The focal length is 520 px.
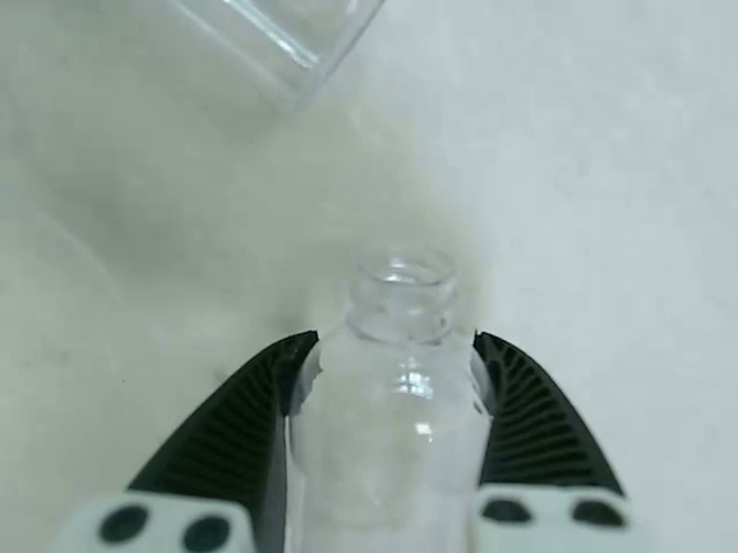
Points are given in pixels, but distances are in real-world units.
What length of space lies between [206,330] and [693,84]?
0.388 ft

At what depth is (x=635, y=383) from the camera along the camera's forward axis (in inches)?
5.13

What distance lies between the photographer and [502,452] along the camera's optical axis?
9.0 cm

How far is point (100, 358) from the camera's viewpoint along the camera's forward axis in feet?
0.430

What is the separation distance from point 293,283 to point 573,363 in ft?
0.234

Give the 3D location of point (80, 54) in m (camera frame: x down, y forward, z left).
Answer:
(-0.044, 0.102, 0.059)

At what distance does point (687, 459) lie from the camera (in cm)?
13.9

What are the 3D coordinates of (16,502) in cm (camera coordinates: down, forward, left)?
(6.7, 15.2, 10.7)

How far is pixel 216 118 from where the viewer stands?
4.21 inches

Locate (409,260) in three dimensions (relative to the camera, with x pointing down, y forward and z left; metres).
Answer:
(-0.004, 0.118, -0.007)

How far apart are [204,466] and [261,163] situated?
6.1 centimetres

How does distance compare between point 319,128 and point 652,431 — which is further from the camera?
point 652,431

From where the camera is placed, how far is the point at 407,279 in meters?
0.118

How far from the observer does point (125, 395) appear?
0.135 m

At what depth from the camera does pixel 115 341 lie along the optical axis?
0.129m

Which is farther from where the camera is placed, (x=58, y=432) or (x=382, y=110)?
(x=58, y=432)

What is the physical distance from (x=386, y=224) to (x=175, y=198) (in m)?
0.046

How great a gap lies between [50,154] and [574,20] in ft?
0.360

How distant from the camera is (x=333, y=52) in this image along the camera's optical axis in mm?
101

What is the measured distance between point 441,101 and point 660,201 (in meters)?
0.052

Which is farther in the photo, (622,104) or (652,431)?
(652,431)
